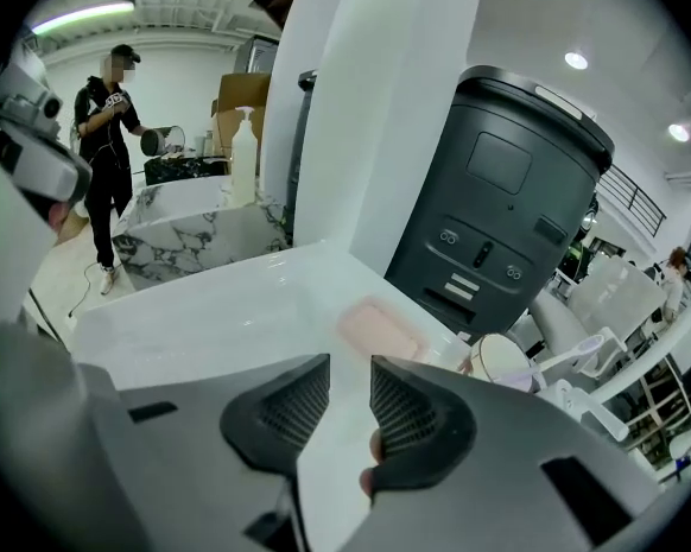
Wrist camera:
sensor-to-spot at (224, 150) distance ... 35.0 in
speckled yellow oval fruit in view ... false
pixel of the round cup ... (500, 359)
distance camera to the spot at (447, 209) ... 17.7 in
